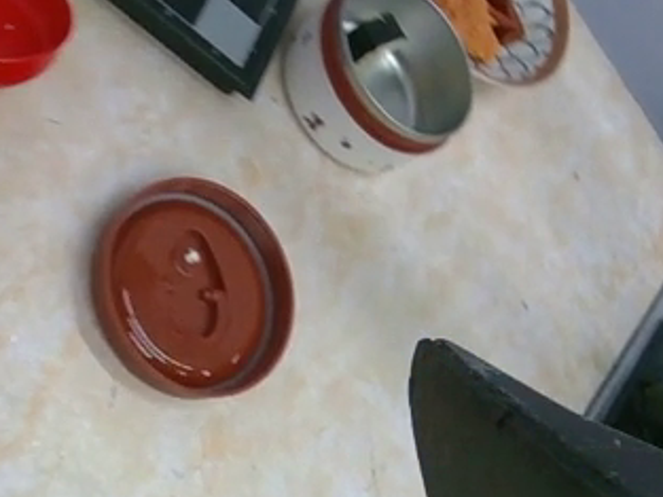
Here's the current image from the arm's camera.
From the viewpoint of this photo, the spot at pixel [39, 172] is 0.446 metres away.
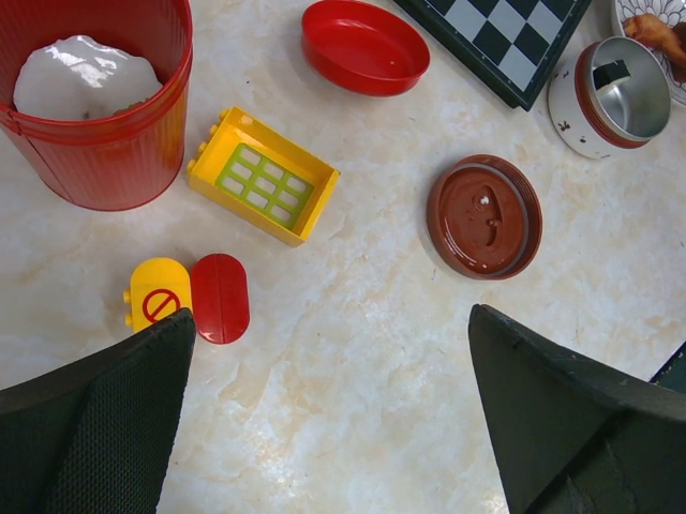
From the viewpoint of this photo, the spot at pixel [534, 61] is 0.469 metres away.
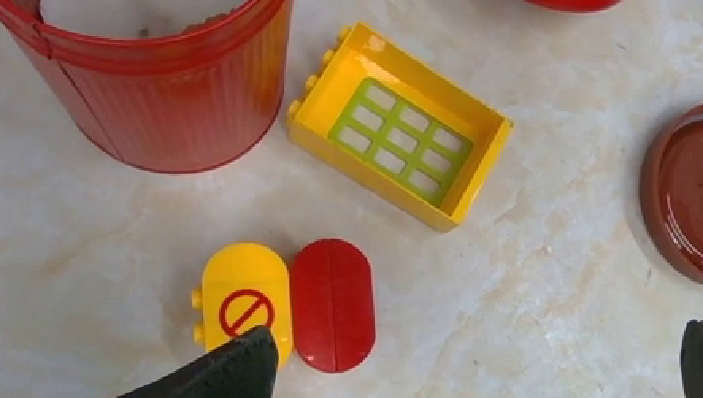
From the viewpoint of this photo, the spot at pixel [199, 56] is 0.234 metres away.
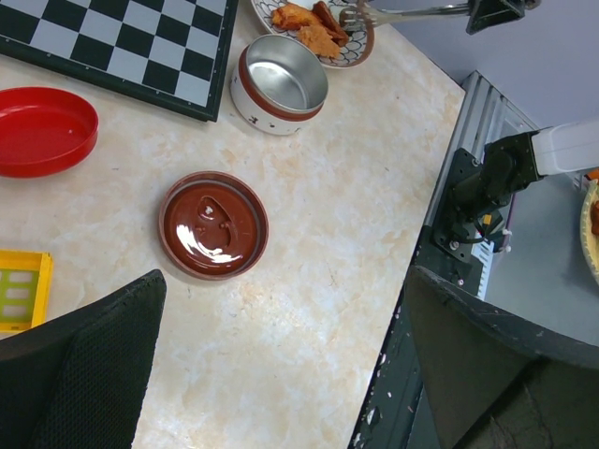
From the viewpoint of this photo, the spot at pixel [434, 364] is 0.121 metres away.
